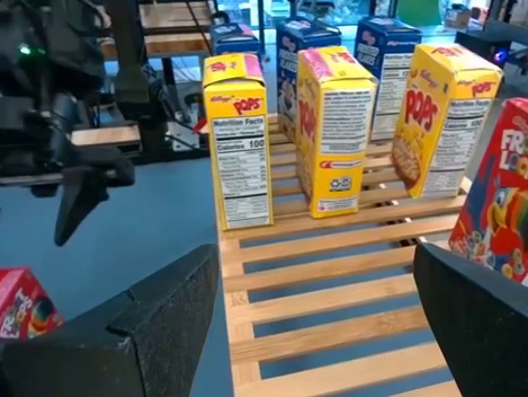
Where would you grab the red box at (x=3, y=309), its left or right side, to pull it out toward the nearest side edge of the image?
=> left
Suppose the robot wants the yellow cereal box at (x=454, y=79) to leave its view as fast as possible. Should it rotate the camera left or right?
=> left
